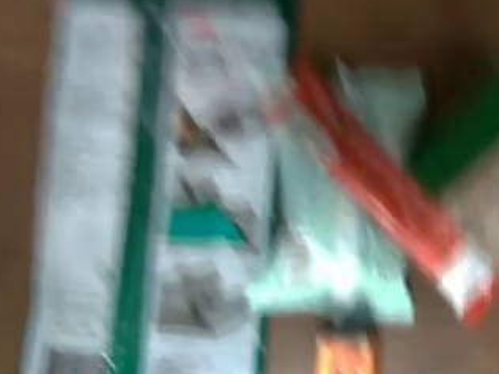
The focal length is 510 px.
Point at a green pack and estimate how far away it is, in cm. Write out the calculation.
Pixel: (147, 337)
Endpoints: (38, 204), (269, 222)
Size in the image = sqrt((269 - 38)^2 + (222 - 204)^2) = 232 px
Physical size: about 13.3 cm
Distance from the camera = focal length * physical size / size in the image = 510 * 13.3 / 232 = 29.2 cm
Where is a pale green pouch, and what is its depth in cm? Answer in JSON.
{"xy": [336, 266], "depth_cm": 25.7}
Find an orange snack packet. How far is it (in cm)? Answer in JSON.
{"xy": [345, 343], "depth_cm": 23.6}
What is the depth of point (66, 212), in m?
0.28
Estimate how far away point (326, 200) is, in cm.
25.6
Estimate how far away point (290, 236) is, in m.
0.26
